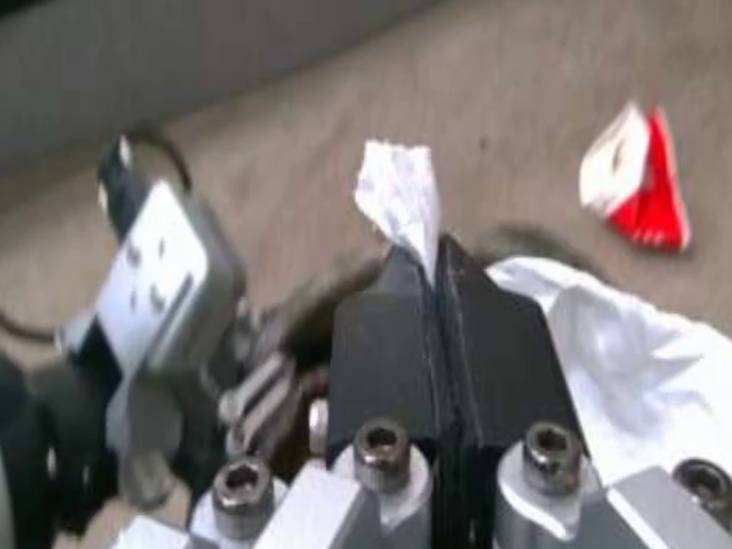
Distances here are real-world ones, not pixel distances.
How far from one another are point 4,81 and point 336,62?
1.505 ft

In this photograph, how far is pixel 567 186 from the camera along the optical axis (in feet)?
2.851

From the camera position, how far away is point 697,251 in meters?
0.783

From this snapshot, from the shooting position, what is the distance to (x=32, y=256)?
925 mm

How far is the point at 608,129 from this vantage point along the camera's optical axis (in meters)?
0.848

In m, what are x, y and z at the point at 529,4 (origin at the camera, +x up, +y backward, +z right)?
(0.307, -1.028, 0.249)

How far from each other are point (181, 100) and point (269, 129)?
0.132 metres

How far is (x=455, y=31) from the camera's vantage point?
3.366 ft

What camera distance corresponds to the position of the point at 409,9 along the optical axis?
1010mm

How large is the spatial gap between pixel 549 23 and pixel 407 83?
22.2cm

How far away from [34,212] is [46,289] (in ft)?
0.390

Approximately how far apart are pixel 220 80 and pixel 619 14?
1.923 ft

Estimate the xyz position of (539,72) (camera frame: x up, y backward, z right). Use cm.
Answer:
(21.6, -96.4, 24.7)

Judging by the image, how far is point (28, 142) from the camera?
3.189ft

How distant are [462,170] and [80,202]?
0.535 m

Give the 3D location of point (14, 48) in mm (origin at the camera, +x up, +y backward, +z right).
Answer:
(221, -879, -457)

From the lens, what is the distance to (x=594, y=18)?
997mm

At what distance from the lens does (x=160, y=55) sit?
0.931 meters
